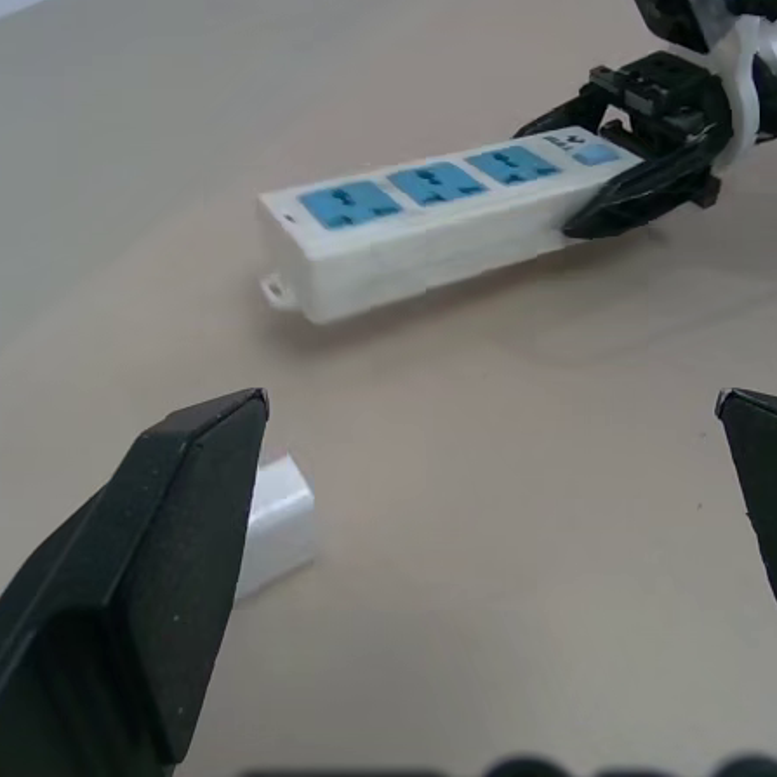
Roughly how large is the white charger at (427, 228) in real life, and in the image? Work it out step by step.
Physical size ≈ 14.4 cm
Edge pixels: (276, 262), (595, 191)
Size in pixels = sqrt((595 - 276)^2 + (262 - 191)^2) = 327 px
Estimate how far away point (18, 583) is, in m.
0.06
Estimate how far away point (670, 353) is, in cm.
30.3
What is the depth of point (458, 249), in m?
0.29
